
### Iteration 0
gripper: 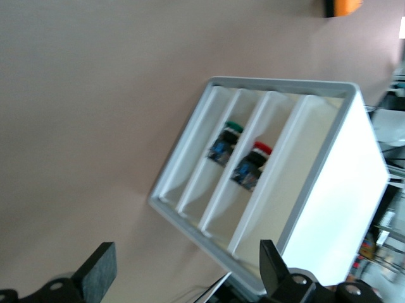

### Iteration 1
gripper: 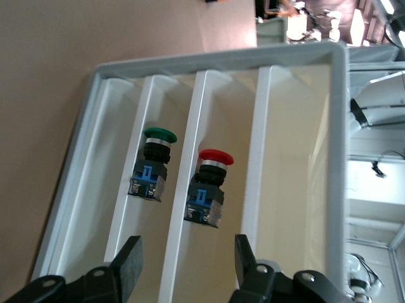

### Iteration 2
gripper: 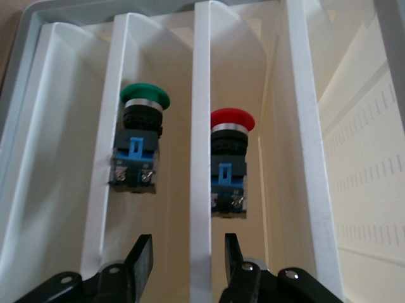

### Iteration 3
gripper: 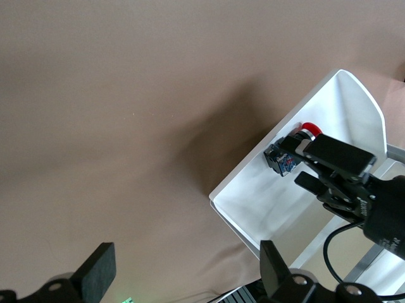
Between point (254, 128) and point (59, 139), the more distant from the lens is point (254, 128).
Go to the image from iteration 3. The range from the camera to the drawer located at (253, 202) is thirty-eight centimetres.
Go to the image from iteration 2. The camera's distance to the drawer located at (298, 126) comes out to fifteen centimetres.
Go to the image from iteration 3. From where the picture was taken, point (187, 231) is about fifty-six centimetres away.
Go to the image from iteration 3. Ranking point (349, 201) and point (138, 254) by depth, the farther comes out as point (138, 254).
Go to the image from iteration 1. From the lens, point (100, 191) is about thirty-one centimetres away.
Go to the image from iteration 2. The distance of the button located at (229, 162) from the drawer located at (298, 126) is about five centimetres.
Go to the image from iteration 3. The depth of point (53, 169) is thirty-five centimetres.
